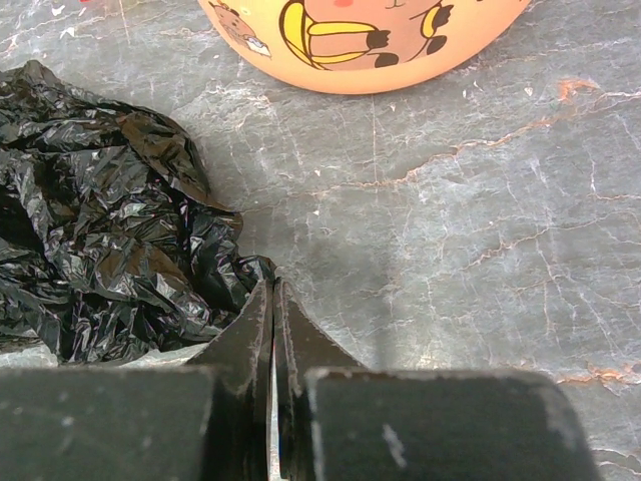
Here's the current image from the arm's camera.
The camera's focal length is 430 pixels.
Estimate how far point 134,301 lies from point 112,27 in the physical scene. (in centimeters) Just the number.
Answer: 23.3
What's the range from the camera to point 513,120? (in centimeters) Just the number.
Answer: 24.6
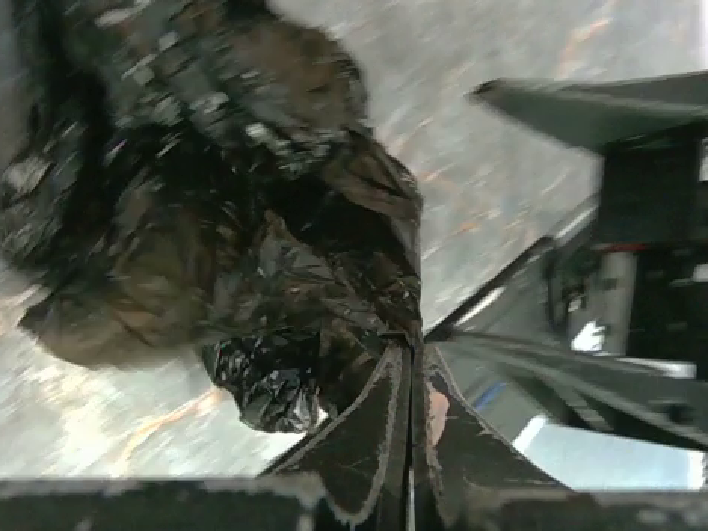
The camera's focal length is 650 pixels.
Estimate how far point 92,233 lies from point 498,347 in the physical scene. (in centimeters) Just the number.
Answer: 12.8
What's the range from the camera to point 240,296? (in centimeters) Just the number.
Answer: 17.6
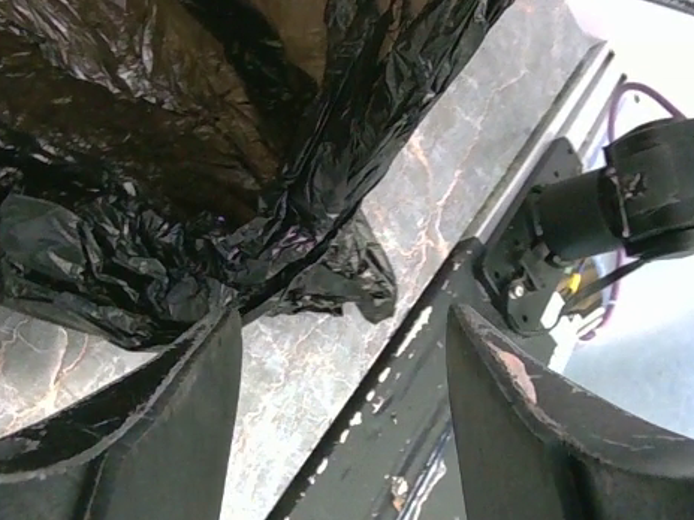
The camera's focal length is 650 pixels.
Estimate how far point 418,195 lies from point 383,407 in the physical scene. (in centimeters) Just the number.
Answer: 14.3
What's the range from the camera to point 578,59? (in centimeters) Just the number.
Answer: 64.7
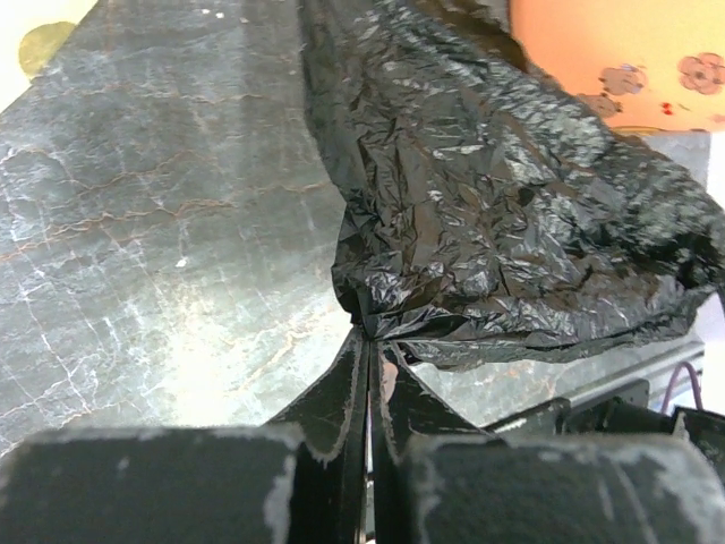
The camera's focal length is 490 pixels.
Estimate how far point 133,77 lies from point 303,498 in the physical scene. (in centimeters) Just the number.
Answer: 25.0
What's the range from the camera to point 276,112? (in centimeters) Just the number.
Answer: 28.4
